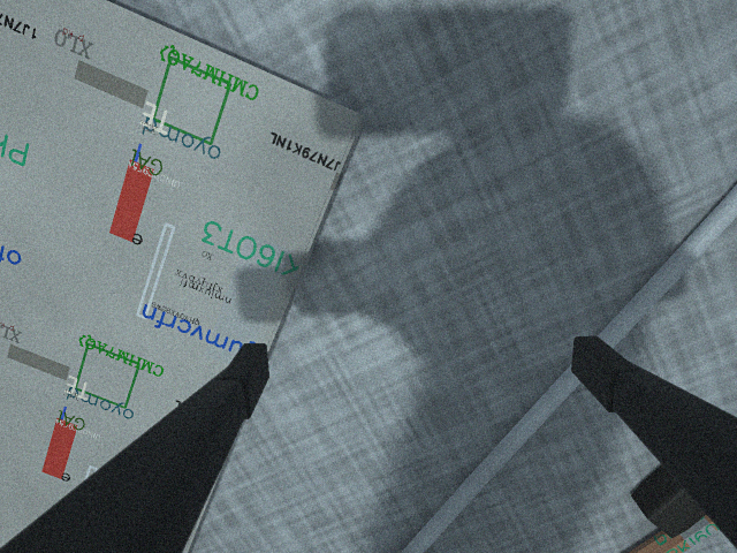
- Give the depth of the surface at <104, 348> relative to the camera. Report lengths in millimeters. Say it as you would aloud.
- One hundred fifty-six millimetres.
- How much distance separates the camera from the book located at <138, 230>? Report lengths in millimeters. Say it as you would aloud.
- One hundred forty-five millimetres.
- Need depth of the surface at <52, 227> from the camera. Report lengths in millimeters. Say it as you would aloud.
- One hundred forty-six millimetres.
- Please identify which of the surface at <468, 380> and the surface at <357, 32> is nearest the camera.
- The surface at <357, 32>.
